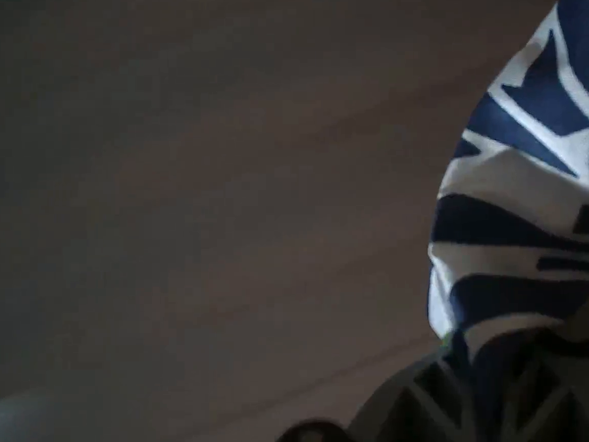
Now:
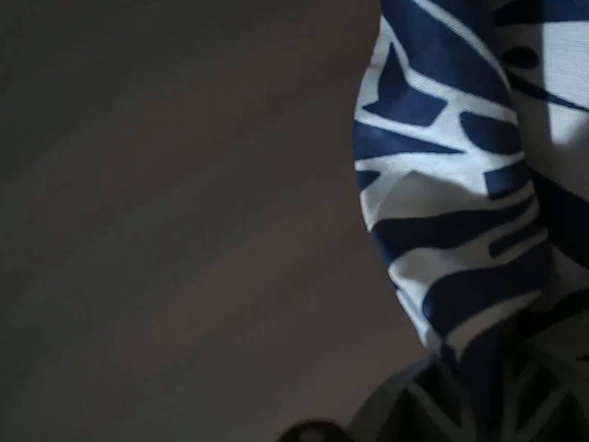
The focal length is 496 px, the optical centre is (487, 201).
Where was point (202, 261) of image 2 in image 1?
[260, 93]
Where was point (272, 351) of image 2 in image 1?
[303, 186]
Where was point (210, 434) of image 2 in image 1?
[234, 241]
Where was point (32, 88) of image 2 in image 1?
out of view
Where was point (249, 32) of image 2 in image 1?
out of view
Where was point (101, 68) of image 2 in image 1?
out of view
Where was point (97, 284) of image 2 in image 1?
[163, 91]
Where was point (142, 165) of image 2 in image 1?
out of view
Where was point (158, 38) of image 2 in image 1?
out of view
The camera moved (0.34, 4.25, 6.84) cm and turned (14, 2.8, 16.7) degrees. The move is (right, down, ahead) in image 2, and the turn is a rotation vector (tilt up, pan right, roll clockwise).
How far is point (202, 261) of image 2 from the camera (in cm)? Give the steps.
In image 1: (260, 93)
Lens distortion: too large to triangulate
Depth ≈ 67.0 cm
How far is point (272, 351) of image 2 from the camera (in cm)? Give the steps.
In image 1: (303, 186)
Lens distortion: too large to triangulate
Depth ≈ 72.6 cm
